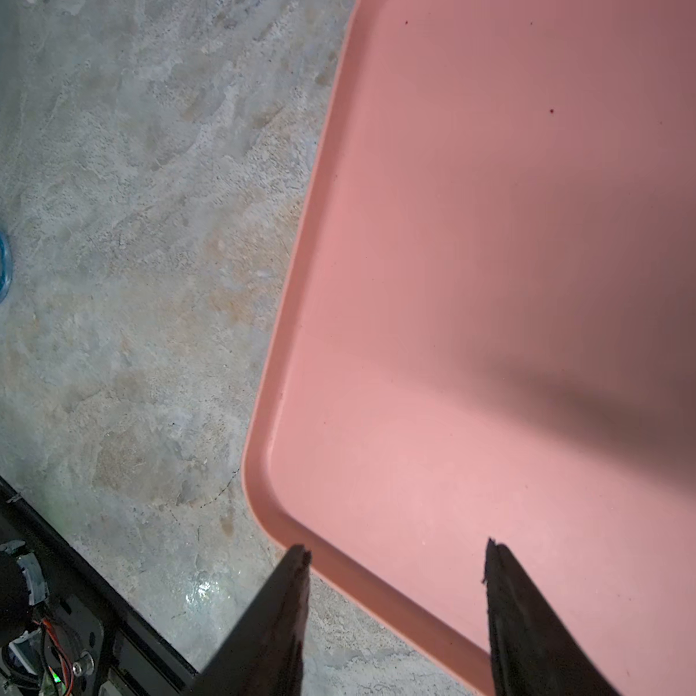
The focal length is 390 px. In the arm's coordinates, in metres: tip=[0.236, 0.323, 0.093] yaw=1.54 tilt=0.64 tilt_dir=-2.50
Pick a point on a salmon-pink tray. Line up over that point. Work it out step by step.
Salmon-pink tray: at (601, 356)
Spot straight below the gripper: (471, 470)
Gap right in the picture ≈ 0.050 m
Gap up in the picture ≈ 0.047 m
Picture right, in the arm's axes = (cos(yaw), sin(yaw)) = (cos(1.54), sin(1.54)) = (0.031, 1.000)
Picture up, in the arm's axes = (-sin(yaw), cos(yaw)) = (-1.000, 0.031)
Move = gap right * picture right + gap up * picture up = 0.050 * (0.031, 1.000) + 0.047 * (-1.000, 0.031) = (-0.045, 0.051) m
Goal = tip + move = (0.236, 0.323) + (-0.045, 0.051) = (0.191, 0.374) m
Length of the move = sqrt((-0.045)^2 + 0.051^2) = 0.068 m
Lined up before the move (within 0.02 m)? 0.068 >= 0.02, so no
